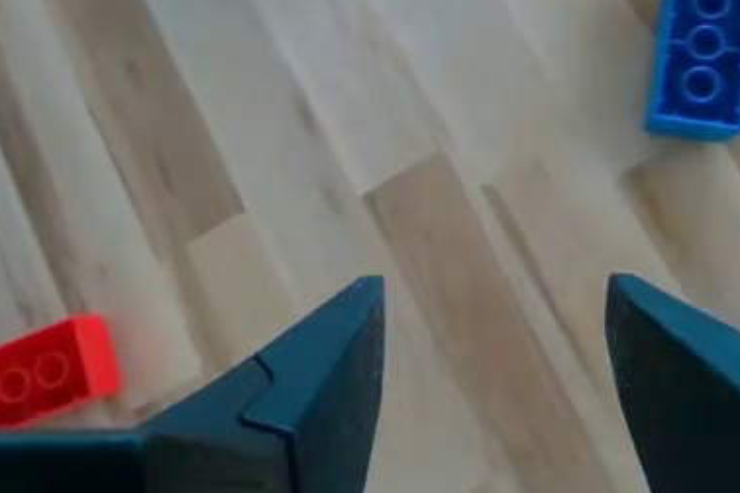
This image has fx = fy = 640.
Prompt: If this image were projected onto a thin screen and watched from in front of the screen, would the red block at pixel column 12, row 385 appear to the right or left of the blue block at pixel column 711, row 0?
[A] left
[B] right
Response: [A]

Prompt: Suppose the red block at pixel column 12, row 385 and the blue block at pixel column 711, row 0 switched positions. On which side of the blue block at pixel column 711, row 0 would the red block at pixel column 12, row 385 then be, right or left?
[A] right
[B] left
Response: [A]

